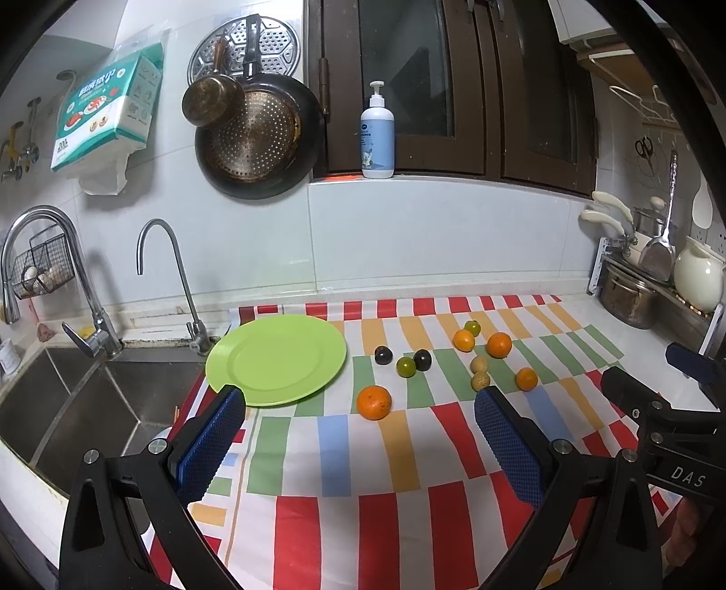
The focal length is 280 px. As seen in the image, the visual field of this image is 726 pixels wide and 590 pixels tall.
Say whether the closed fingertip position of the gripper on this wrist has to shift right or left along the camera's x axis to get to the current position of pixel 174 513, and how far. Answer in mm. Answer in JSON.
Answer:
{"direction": "left", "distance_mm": 42}

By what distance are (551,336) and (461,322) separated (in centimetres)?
18.6

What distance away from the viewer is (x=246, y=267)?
502mm

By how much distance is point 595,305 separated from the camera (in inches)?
20.97

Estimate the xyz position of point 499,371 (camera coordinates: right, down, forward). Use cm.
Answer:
(20.8, 9.4, 37.2)

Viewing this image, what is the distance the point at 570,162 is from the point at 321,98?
24.85 inches

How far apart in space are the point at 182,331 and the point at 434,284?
0.535m

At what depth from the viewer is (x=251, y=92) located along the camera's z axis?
1.023 ft

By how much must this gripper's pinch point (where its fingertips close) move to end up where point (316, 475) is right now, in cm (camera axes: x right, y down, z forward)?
(-4.5, 13.6, 11.6)

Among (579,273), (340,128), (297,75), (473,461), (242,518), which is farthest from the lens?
(579,273)

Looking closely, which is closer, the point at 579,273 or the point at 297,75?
the point at 297,75

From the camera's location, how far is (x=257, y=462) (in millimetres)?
256

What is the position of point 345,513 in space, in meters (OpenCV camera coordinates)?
(-0.014, 0.190, 0.208)

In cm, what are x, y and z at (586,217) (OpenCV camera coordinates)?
(54.2, -21.8, 47.6)

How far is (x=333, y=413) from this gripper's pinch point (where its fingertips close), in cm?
21.7

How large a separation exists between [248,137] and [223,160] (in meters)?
0.057

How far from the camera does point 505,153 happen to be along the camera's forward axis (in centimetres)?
49.1

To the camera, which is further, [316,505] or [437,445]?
[437,445]

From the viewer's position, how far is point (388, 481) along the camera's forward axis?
23.9 cm

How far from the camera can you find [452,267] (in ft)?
1.783

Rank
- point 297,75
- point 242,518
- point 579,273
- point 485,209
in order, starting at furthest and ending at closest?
1. point 579,273
2. point 485,209
3. point 297,75
4. point 242,518

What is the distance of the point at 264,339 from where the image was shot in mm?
459

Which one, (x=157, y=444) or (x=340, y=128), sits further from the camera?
(x=340, y=128)

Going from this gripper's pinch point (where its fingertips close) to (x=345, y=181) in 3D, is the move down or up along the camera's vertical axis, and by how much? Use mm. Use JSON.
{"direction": "up", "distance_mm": 253}

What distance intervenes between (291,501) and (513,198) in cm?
62.0

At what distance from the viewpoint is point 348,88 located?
1.361ft

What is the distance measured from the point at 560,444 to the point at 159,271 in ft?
2.142
